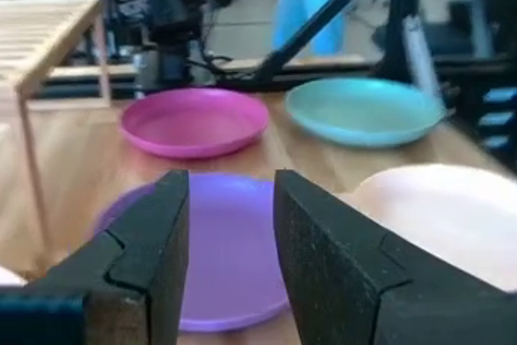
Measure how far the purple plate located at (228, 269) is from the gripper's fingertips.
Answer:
0.318 m.
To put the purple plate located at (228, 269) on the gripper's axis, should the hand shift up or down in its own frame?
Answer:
Down.
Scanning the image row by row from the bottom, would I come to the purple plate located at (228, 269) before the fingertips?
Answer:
Yes.
